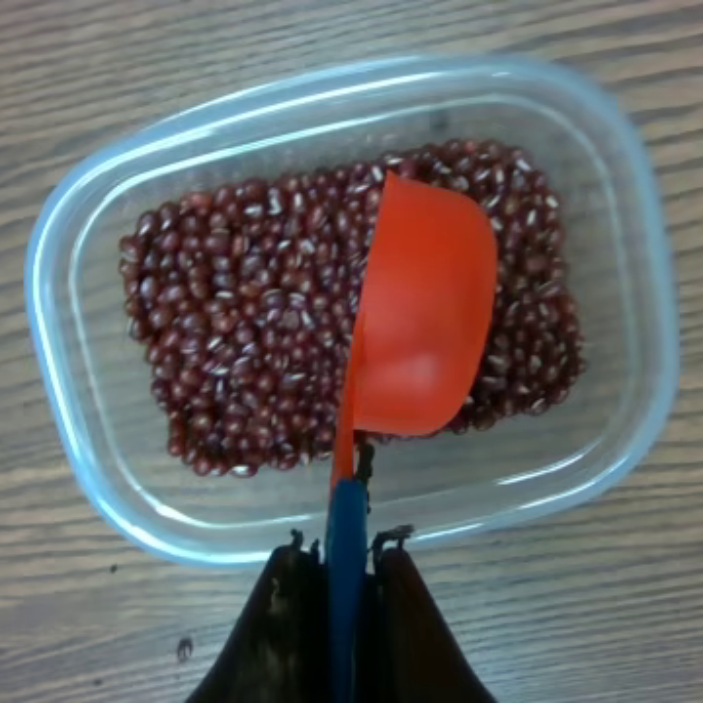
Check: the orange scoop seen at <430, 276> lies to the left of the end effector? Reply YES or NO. NO
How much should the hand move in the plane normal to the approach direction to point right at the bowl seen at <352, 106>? left: 0.3 cm; up: 6.1 cm
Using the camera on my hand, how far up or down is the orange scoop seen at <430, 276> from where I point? up: 3.1 cm
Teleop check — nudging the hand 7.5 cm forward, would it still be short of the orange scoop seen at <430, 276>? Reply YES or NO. NO
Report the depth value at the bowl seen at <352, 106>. 15.4 cm
